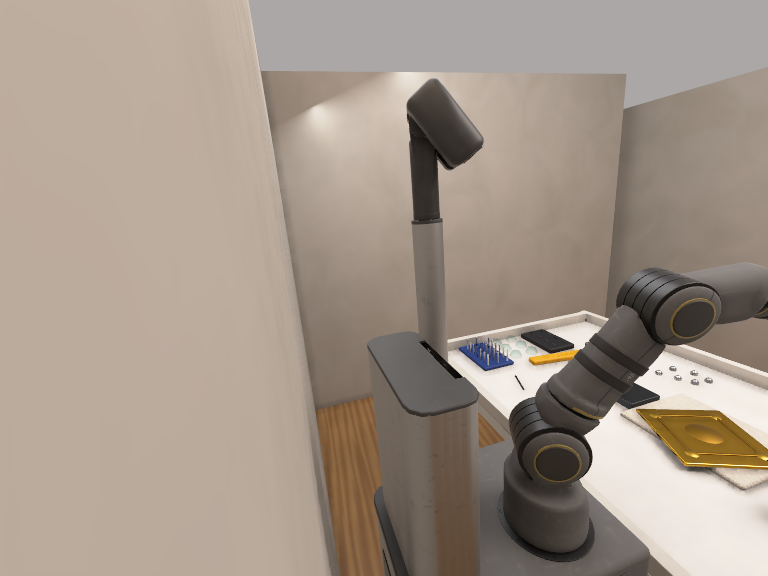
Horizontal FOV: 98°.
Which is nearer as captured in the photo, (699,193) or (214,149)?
(214,149)

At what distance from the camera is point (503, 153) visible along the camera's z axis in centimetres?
240.2

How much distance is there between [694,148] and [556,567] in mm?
3058

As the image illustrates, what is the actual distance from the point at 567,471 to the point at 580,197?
273.4cm

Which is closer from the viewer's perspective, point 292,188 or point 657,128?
point 292,188

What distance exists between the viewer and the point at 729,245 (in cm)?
227.2

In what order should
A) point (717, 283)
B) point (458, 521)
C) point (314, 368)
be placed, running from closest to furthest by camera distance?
1. point (458, 521)
2. point (717, 283)
3. point (314, 368)

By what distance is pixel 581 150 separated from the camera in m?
2.576

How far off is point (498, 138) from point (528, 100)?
0.342 metres

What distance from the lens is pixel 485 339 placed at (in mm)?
1518

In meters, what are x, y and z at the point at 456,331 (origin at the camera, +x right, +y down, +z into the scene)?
(0.572, 0.343, 2.631)

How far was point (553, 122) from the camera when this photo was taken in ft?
8.059

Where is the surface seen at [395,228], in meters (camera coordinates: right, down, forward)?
(0.079, -0.411, 2.304)

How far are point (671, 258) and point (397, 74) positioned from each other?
2.507m

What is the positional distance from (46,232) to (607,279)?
3.540 metres

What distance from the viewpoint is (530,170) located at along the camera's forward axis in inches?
98.14

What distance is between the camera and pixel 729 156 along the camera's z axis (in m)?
2.201

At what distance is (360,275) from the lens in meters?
2.311

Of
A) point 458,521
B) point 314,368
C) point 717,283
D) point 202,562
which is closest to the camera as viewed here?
point 202,562

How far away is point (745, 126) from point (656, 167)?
1.808ft

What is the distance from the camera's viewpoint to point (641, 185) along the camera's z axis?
2768 mm

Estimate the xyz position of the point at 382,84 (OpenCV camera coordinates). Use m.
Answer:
(-0.009, -1.264, 2.073)

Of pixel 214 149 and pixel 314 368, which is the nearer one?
pixel 214 149
